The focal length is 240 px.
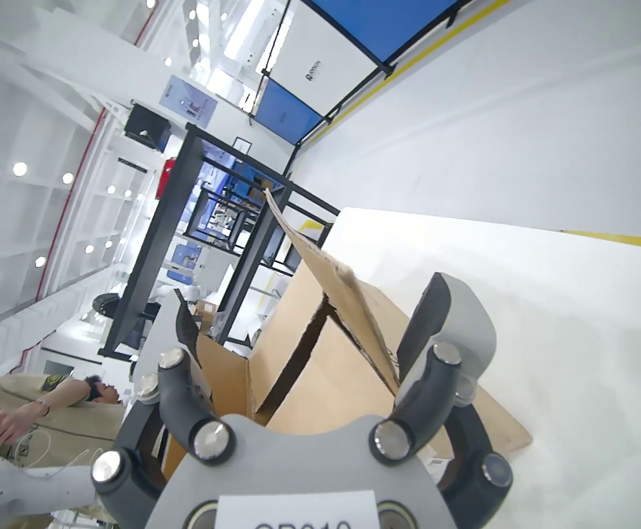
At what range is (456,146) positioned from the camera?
1126 mm

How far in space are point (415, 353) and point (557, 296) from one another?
0.248 m

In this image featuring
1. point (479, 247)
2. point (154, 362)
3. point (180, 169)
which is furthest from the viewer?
point (180, 169)

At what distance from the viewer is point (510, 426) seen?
202mm

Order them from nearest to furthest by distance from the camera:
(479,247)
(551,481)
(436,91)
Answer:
(551,481) < (479,247) < (436,91)

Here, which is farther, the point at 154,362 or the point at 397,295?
the point at 397,295

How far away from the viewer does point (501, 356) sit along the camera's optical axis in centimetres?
24.7

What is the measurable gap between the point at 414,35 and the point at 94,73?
3.616 m

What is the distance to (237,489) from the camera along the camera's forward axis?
0.175 feet

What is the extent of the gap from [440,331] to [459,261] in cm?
30.4

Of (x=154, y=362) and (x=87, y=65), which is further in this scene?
(x=87, y=65)

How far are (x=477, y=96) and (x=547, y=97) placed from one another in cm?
35.5

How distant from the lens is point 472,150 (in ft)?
3.398

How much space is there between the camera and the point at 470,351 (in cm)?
7.1

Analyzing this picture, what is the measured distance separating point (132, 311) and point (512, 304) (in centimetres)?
100.8

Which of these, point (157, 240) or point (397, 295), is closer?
point (397, 295)

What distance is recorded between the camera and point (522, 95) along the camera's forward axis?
92.4 centimetres

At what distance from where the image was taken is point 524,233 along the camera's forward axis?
0.268m

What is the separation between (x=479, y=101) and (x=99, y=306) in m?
2.314

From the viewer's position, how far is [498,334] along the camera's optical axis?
25.6 centimetres

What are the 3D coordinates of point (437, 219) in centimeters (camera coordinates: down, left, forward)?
(-6.9, -19.9, 39.4)

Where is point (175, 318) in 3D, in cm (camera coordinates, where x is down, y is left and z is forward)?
(2.1, 5.3, 9.0)

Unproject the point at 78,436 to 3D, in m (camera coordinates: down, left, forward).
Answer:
(0.515, 0.705, 0.655)
